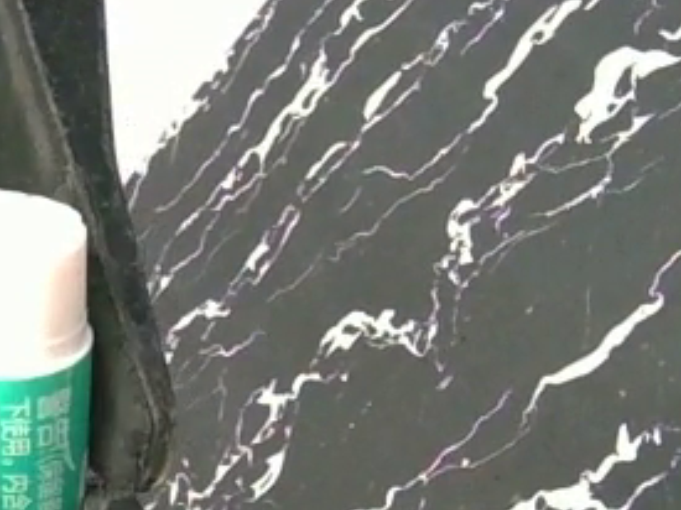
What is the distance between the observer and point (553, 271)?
444mm

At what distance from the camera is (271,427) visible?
1.695 ft

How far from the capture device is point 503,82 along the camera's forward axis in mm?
505

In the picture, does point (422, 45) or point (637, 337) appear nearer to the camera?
point (637, 337)

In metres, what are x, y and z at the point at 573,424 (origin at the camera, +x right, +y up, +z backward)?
(0.080, -0.062, -0.410)

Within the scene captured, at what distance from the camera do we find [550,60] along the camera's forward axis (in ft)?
1.62

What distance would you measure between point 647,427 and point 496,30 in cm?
20.9

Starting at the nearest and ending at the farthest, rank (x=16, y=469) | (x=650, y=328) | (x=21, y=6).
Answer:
(x=16, y=469), (x=21, y=6), (x=650, y=328)

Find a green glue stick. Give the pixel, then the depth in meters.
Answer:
(6, 488), 0.119 meters

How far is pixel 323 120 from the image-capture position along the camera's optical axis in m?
0.59

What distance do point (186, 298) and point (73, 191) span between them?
478 mm

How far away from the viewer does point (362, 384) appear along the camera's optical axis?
0.49m

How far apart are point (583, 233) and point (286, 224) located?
176 millimetres

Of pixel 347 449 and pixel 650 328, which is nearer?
pixel 650 328

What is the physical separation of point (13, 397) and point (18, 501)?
1.4cm

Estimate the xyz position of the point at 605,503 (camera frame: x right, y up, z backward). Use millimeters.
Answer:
(87, -85, -388)

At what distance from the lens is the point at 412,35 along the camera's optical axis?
0.56m

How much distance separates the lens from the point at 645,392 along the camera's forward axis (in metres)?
0.40
